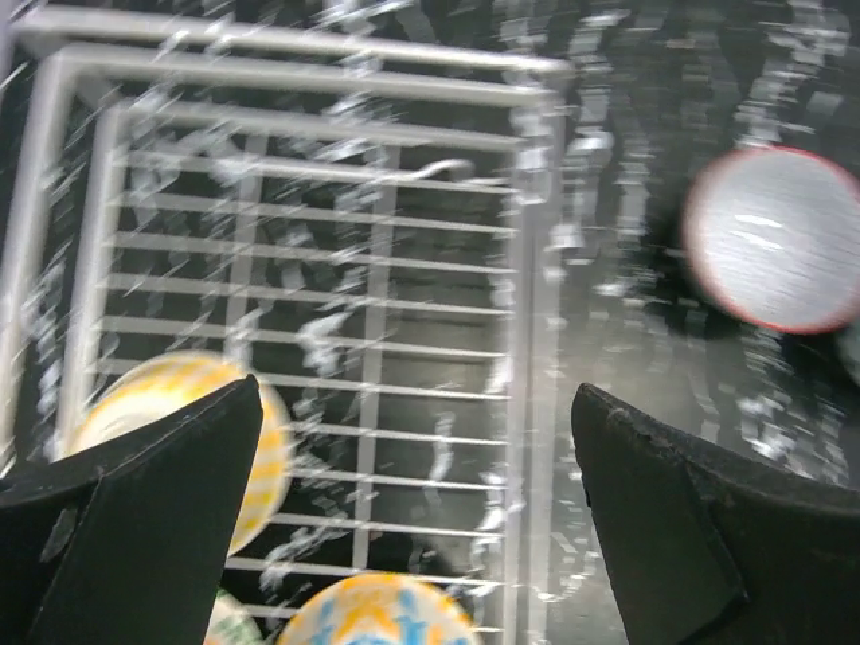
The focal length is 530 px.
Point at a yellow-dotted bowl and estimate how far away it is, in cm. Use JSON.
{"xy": [371, 608], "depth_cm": 28.8}
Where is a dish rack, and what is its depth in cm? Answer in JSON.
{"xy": [255, 194], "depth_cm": 37.3}
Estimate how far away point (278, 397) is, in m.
0.355
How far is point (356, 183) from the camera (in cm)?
37.6
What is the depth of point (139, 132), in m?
0.377
